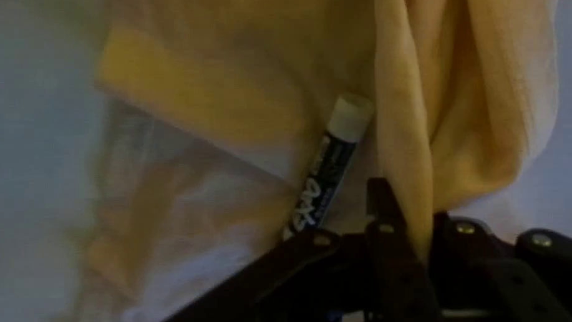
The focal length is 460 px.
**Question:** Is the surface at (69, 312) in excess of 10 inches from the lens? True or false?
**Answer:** true

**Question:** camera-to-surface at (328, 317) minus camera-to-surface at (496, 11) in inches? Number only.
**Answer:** -1.2

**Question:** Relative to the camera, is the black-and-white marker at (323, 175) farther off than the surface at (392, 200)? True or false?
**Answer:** true

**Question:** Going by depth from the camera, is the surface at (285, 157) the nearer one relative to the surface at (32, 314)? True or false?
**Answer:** true

